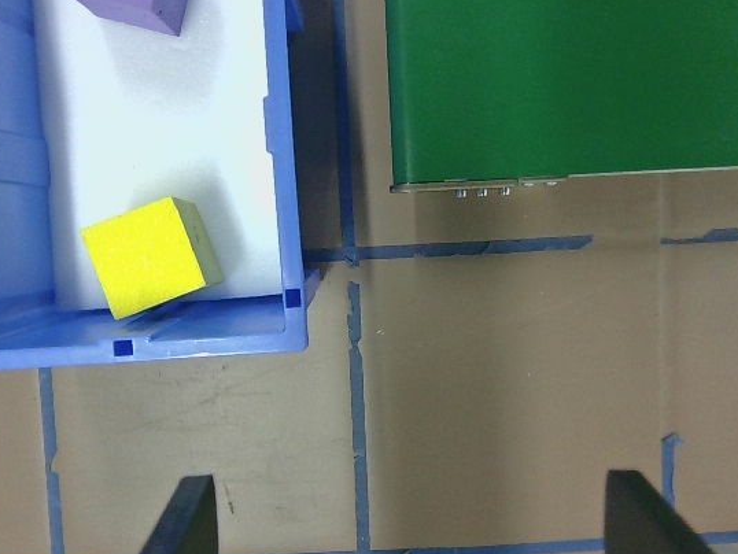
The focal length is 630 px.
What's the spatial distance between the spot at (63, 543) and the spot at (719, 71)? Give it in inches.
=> around 23.6 in
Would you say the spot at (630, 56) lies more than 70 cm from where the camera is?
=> nope
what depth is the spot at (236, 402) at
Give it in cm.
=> around 50.3 cm
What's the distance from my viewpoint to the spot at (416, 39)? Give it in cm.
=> around 41.0 cm
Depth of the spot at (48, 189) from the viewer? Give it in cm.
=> around 44.5 cm
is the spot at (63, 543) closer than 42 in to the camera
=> yep
